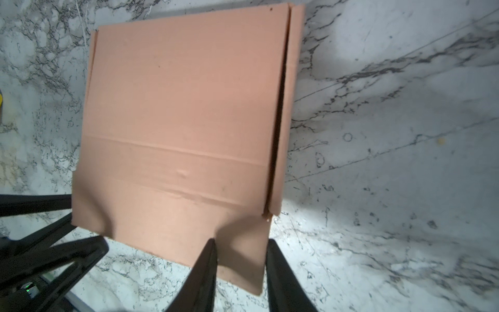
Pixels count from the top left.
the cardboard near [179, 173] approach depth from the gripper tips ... 0.023 m
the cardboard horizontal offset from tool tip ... Left 0.038 m
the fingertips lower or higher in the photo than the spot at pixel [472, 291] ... Higher
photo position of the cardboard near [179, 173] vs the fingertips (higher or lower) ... Higher
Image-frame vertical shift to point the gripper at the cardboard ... Up
